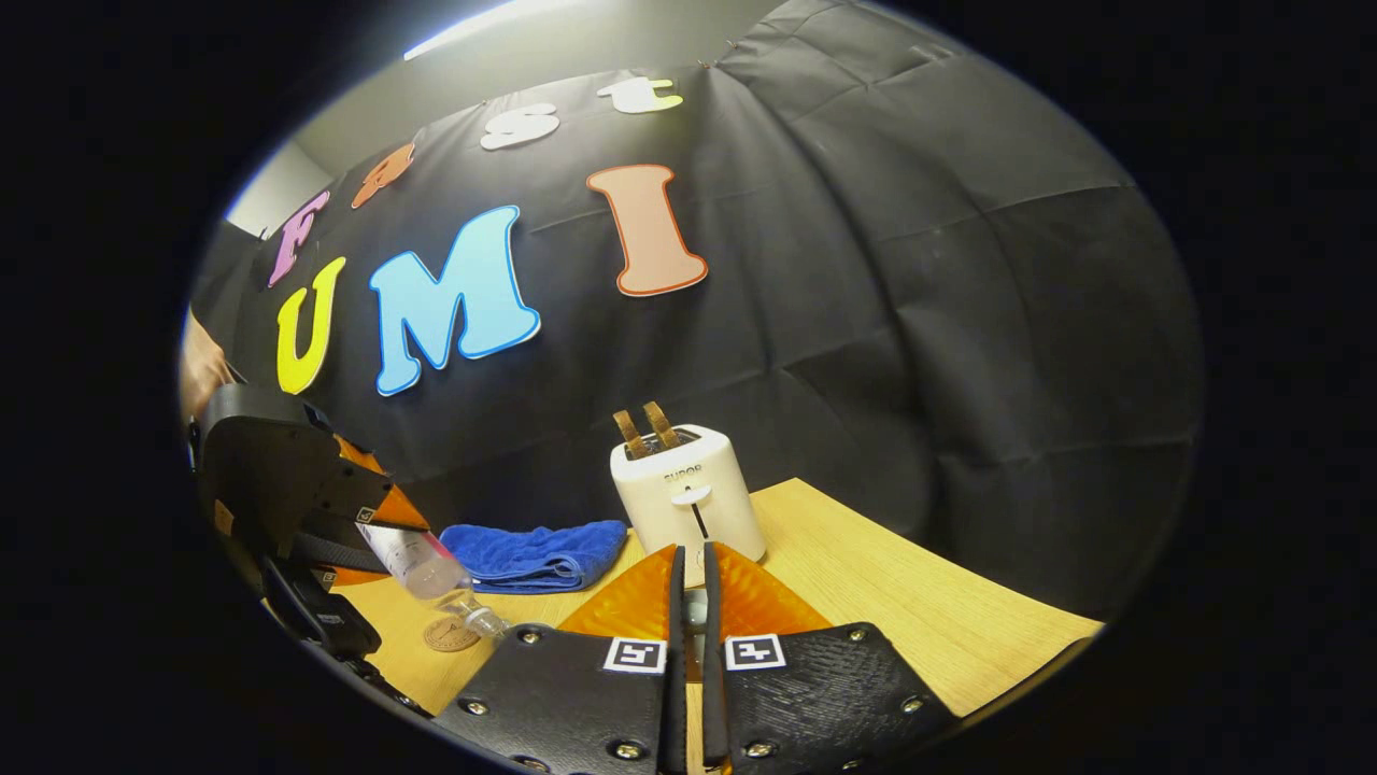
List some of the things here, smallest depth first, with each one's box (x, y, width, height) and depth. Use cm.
1. white toaster: [610, 424, 156, 164]; 28.7 cm
2. blue towel: [440, 520, 187, 74]; 35.7 cm
3. blue letter M: [370, 206, 170, 190]; 46.1 cm

